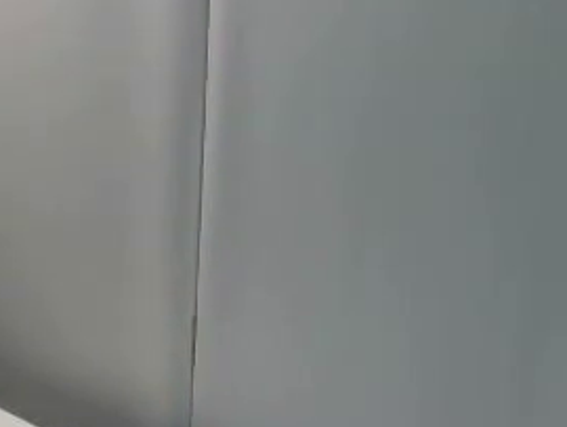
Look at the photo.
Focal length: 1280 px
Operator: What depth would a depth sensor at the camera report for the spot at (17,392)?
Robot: About 1237mm
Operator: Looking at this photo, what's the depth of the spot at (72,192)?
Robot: About 1111mm
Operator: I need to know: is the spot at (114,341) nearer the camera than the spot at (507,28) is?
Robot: No
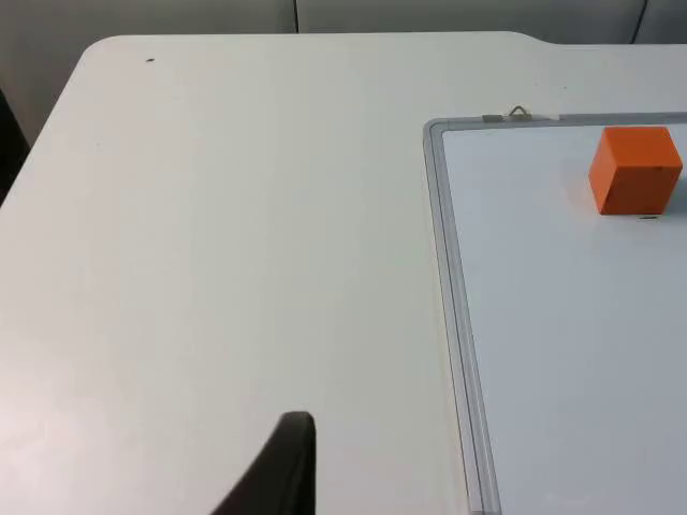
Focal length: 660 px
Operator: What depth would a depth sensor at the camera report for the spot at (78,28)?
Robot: About 838mm
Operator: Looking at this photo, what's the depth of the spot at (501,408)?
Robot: About 426mm
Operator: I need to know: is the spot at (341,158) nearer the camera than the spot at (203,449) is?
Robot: No
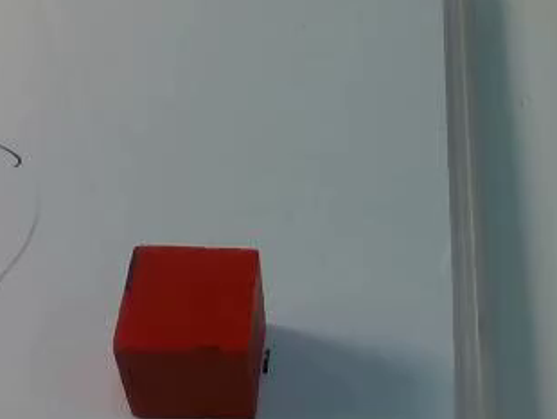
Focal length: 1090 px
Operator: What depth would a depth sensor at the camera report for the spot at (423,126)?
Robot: About 542mm
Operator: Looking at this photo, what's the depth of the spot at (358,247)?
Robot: About 490mm
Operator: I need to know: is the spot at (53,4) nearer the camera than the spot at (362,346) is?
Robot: No
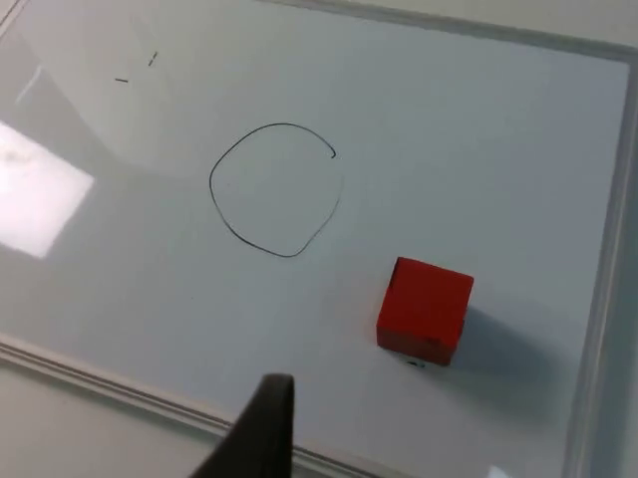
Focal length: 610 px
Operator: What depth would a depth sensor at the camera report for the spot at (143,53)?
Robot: About 561mm
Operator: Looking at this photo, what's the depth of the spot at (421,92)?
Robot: About 506mm
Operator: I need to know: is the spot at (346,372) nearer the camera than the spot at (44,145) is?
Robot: Yes
